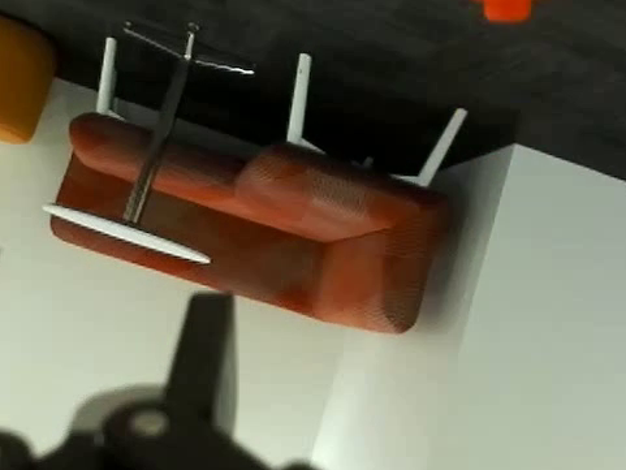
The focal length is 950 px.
Roughly how far is point (x=177, y=102) from point (x=624, y=232) in the actual scene? Report lengths in feet. Don't use digits.

seven feet

Where along the depth axis is point (x=302, y=383), counting from the camera? Report lengths in feet. Don't use digits.

eighteen feet

What is the distance between the camera and point (x=518, y=159)? Report lengths in feet. Don't use digits.

fourteen feet

How far is point (x=432, y=83) from me, looking through this camera? Report lengths in feet. Don't use digits.

twelve feet

